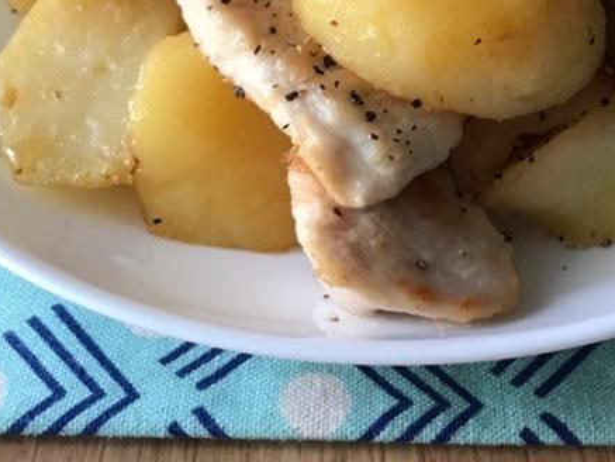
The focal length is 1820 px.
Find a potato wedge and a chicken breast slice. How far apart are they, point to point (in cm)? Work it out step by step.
Potato wedge: at (458, 24), depth ≈ 36.3 cm
Chicken breast slice: at (304, 76), depth ≈ 36.6 cm
Difference across the image ≈ 3.2 cm
Depth difference = 36.6 − 36.3 = 0.3 cm
Total distance = √(difference across the image² + depth difference²) = √(3.2² + 0.3²) = 3.2 cm
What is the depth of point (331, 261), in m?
0.347
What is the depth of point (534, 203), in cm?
37.6
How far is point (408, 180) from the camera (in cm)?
35.8
